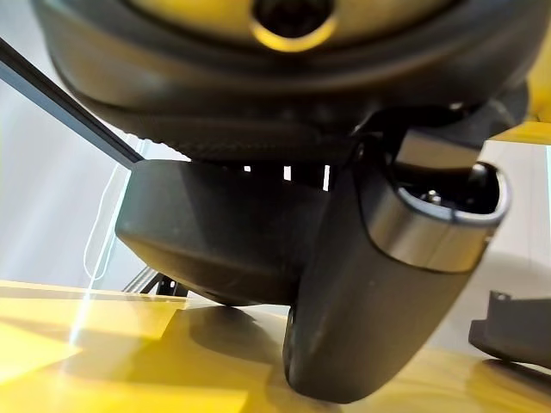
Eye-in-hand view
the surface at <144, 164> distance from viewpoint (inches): 3.6
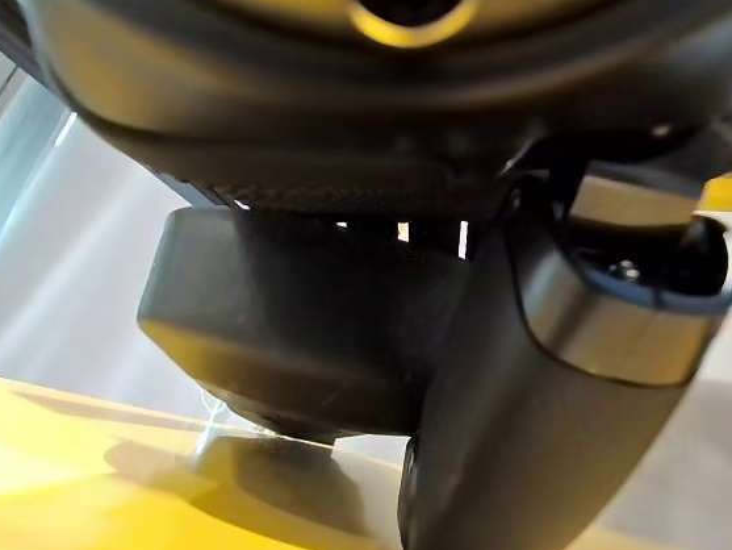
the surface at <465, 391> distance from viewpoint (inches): 2.5
